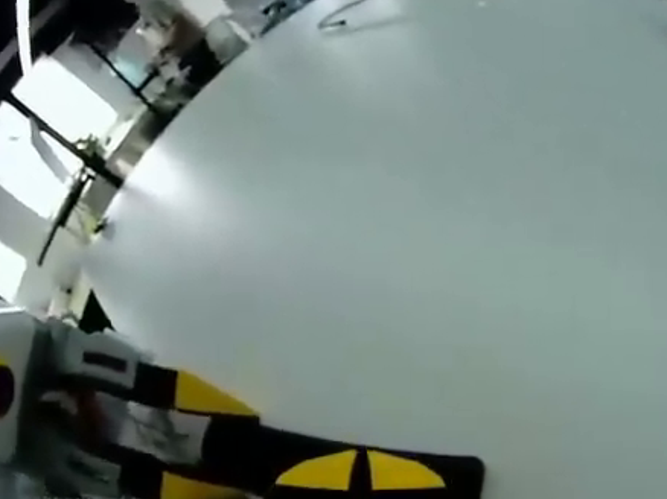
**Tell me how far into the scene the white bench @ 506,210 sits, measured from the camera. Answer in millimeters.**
roughly 152 millimeters

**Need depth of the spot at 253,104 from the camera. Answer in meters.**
roughly 0.435 meters

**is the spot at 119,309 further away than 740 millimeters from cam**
no

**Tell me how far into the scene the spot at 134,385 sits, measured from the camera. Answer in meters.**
roughly 0.129 meters

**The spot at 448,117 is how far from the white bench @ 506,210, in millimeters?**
roughly 98 millimeters

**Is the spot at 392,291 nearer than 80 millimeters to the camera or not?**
no

